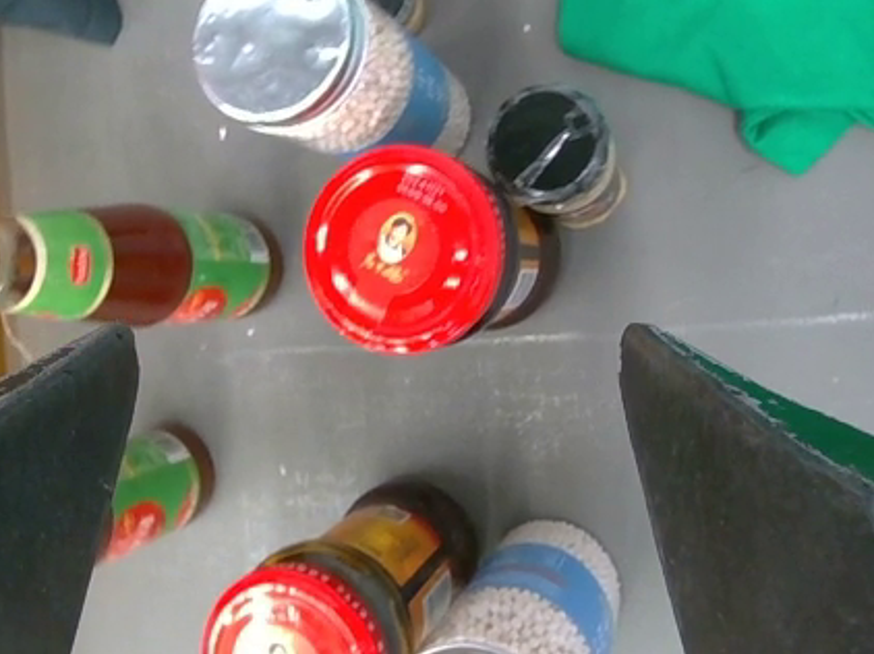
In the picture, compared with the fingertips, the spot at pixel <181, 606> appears lower.
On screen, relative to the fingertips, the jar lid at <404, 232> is higher.
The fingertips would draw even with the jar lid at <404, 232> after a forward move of 3.2 inches.
